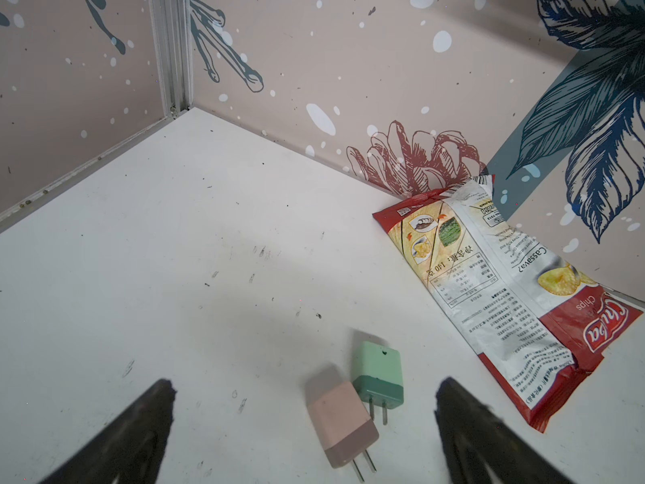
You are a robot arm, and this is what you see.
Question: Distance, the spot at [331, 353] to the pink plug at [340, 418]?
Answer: about 2.5 inches

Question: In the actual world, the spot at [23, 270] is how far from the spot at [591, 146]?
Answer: about 27.4 inches

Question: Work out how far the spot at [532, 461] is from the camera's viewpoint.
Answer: about 2.6 inches

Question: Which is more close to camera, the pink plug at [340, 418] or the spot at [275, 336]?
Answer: the pink plug at [340, 418]

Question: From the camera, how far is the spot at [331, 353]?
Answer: about 11.0 inches

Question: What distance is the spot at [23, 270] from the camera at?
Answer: about 9.2 inches

